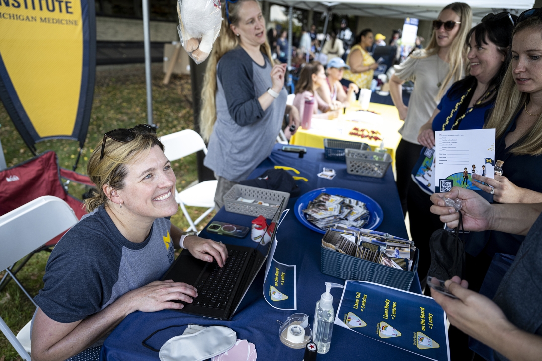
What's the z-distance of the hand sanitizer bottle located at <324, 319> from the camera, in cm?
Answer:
85.6
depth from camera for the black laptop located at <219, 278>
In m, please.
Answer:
1.075
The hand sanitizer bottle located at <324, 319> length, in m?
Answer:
0.157
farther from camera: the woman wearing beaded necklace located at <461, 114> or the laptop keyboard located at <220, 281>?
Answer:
woman wearing beaded necklace
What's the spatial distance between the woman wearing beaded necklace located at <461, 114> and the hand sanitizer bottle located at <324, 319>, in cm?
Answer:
107.0
